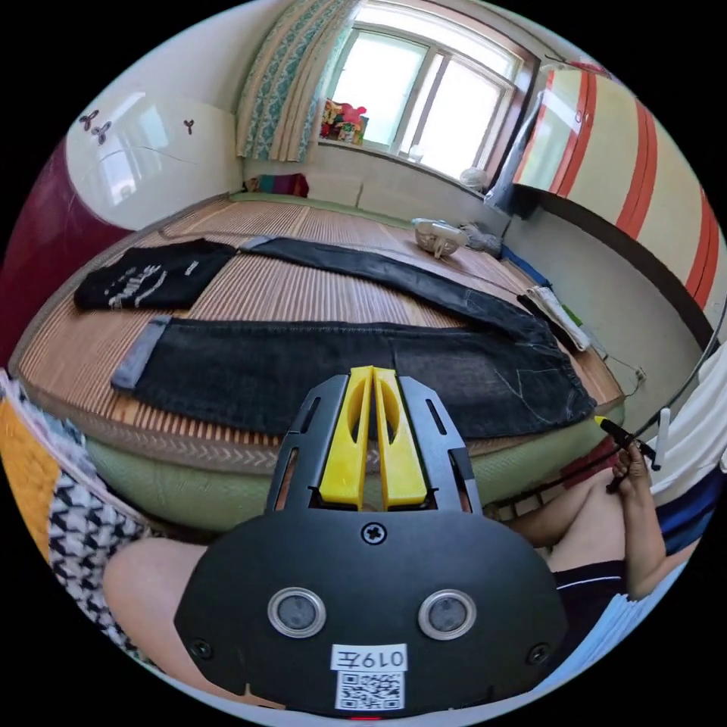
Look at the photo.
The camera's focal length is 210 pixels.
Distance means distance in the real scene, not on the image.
Prompt: Distance between the spot at pixel (550, 349) and the spot at pixel (341, 326) please
Response: 74.7 cm

Prompt: Please determine whether the spot at pixel (461, 331) is closer to the camera than the spot at pixel (531, 240). Answer yes or no.
Response: yes

Prompt: How far does the camera sit from the spot at pixel (246, 295)?
Response: 40.1 cm

Prompt: What's the distance from my viewpoint to the spot at pixel (237, 463)?
Response: 21.0 cm

Prompt: camera to the spot at pixel (341, 326) distance pls
Response: 39.4 cm

Prompt: Tell me the distance from the camera to the spot at pixel (406, 230).
Response: 141.9 cm

Prompt: Give an estimate of the distance between the spot at pixel (246, 295) and the spot at pixel (237, 463).
Response: 34.7 cm

